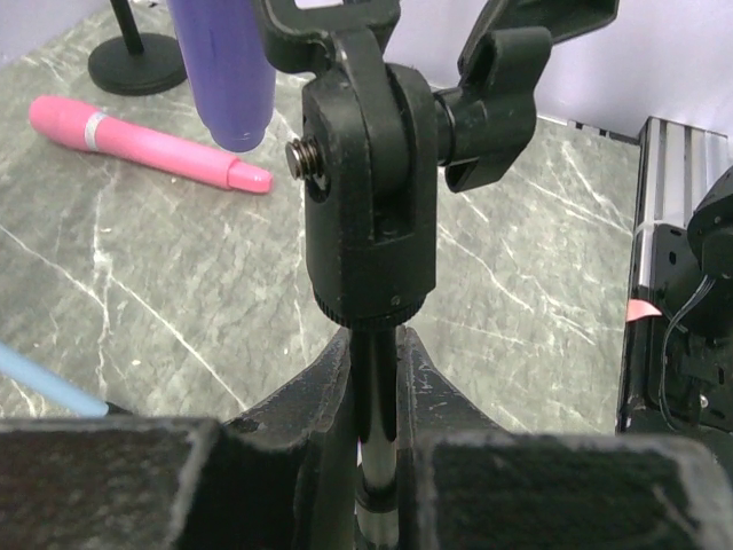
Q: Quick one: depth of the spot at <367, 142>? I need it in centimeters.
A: 8.2
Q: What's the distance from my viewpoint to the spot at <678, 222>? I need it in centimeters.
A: 47.4
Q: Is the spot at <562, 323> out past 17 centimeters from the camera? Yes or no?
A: Yes
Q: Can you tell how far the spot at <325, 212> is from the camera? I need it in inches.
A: 3.5
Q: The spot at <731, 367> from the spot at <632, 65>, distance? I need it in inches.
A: 14.2
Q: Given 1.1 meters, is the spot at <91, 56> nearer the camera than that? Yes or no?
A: Yes
